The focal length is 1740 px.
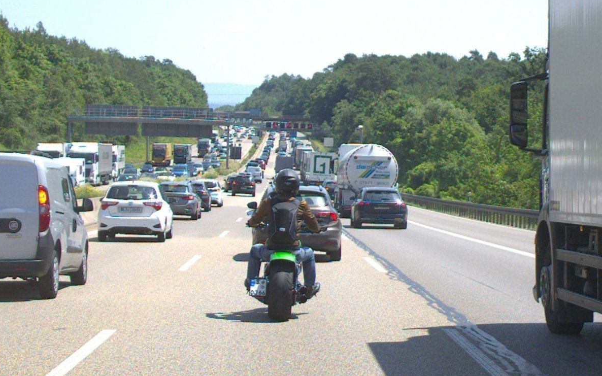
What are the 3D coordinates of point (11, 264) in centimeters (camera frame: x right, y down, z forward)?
(-354, 94, 2136)

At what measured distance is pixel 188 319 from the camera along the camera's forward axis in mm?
19203

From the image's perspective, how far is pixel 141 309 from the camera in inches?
820

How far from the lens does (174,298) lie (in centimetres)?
2288

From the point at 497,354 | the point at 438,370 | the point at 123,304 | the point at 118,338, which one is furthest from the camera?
the point at 123,304

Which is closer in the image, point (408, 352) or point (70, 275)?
point (408, 352)

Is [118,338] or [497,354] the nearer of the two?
[497,354]

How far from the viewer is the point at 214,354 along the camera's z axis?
15.5 meters

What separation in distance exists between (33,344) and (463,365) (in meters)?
4.27

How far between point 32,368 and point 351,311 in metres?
7.19

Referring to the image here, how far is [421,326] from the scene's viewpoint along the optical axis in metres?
18.8

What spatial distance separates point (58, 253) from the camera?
21.6 meters

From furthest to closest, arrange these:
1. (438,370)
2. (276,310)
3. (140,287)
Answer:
1. (140,287)
2. (276,310)
3. (438,370)

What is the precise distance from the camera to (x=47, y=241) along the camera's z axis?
21.5m

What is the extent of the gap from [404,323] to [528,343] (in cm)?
251

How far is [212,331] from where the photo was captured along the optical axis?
58.6ft

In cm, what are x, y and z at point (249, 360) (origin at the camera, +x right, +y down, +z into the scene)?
(-44, 148, 1506)

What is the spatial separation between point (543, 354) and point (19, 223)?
818cm

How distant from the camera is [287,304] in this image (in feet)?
59.7

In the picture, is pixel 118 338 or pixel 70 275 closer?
pixel 118 338

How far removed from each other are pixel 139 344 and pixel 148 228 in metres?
25.8

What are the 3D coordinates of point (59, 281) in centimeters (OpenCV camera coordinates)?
(-303, 116, 2183)

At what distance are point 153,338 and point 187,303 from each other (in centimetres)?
478
